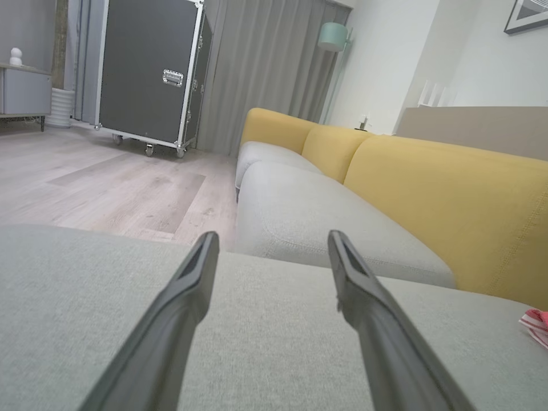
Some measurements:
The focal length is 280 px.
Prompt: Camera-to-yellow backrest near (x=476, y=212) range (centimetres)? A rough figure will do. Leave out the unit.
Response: 78

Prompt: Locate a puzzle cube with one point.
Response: puzzle cube not found

